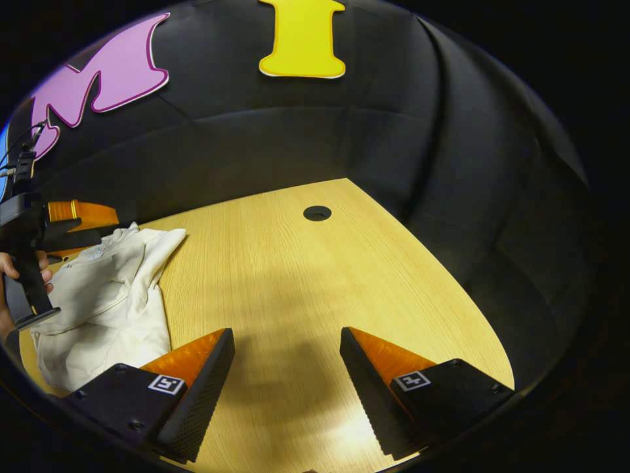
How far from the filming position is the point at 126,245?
32.4 centimetres

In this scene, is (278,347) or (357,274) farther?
(357,274)

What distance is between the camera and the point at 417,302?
0.804 feet

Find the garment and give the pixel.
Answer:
(106, 302)

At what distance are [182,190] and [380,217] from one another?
423 mm

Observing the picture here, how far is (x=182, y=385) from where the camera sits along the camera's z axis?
55mm

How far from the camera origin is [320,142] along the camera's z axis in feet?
1.38

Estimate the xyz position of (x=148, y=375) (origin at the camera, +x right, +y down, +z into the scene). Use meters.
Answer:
(-0.071, 0.072, 0.051)

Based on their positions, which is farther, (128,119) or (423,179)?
(423,179)

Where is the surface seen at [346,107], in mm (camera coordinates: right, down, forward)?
(77, -305, 364)

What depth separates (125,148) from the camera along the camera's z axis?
238mm

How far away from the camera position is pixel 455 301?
9.44 inches

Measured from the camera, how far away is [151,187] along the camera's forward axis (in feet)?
1.13

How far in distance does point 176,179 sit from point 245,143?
0.554 feet

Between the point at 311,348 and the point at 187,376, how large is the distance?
0.16 metres

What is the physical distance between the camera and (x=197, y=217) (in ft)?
1.35

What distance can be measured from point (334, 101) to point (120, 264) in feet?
1.79

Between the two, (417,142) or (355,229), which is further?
(417,142)
